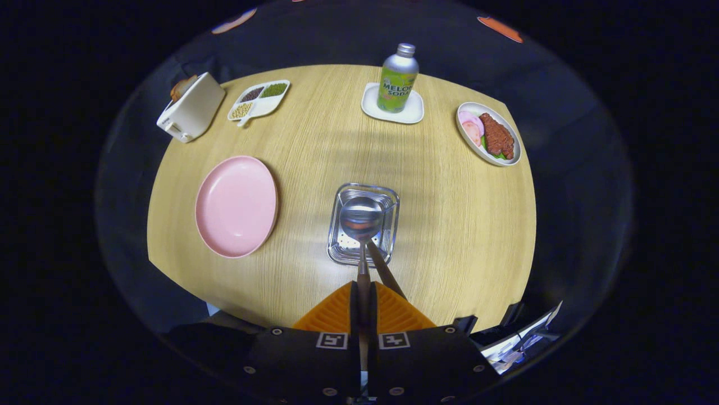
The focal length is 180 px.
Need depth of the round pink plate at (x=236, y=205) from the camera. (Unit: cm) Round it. 30 cm, roughly.
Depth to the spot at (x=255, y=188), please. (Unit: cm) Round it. Close to 30 cm.
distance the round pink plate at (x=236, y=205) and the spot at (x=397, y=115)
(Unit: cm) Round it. They're about 39 cm apart.
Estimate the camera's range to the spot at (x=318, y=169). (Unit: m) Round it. Depth: 0.32 m.
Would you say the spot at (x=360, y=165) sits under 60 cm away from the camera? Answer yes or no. Yes.
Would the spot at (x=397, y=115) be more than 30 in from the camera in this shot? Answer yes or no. No.
